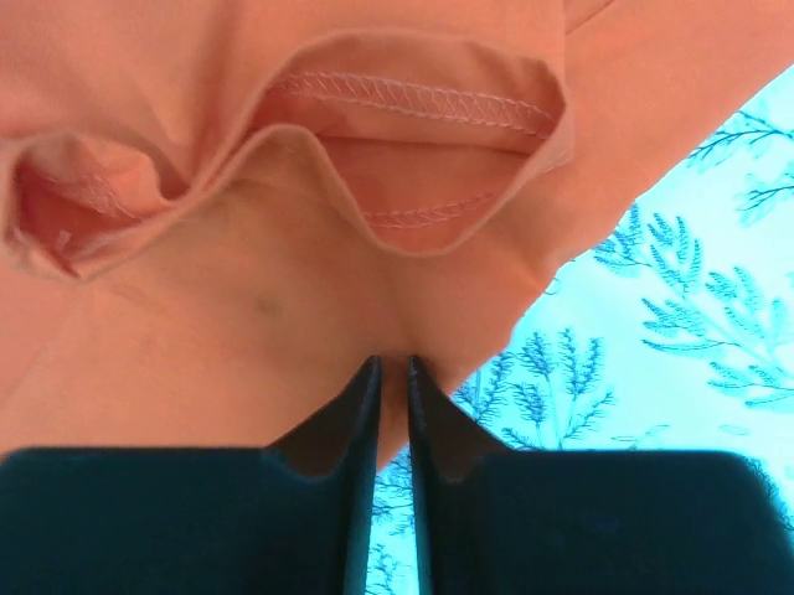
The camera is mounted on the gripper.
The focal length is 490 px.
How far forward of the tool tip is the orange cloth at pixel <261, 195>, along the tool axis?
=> That'd be 1.0 in.
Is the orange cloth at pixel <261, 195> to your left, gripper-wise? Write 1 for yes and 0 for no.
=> 1
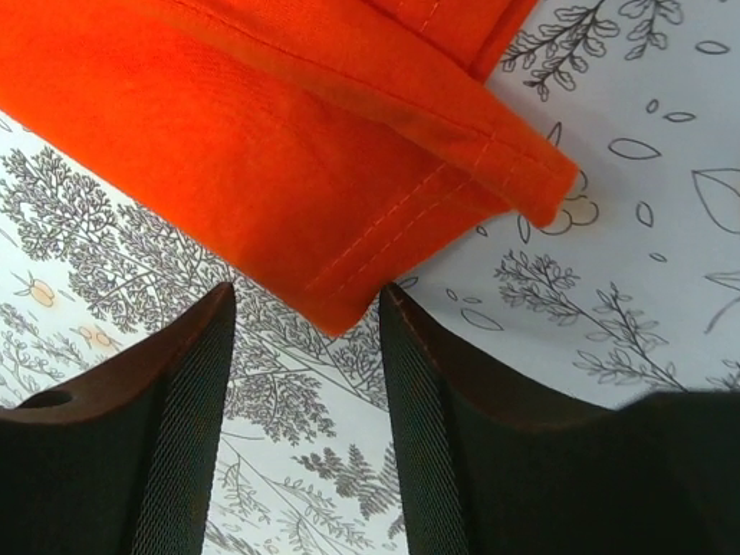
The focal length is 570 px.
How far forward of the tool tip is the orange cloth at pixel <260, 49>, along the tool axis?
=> That'd be 0.8 in.
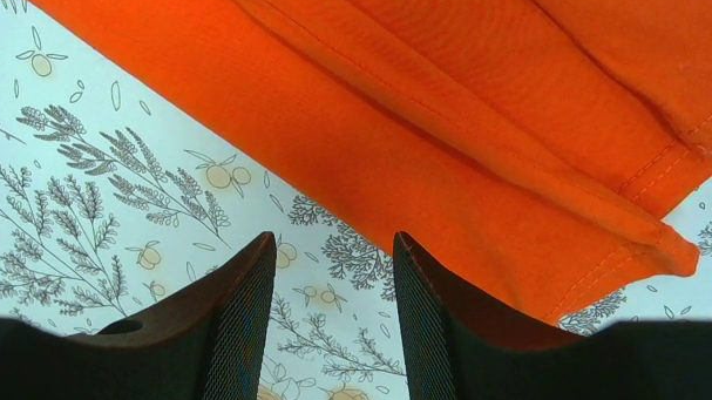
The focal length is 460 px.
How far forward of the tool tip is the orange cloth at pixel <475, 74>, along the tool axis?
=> That'd be 2.4 in.
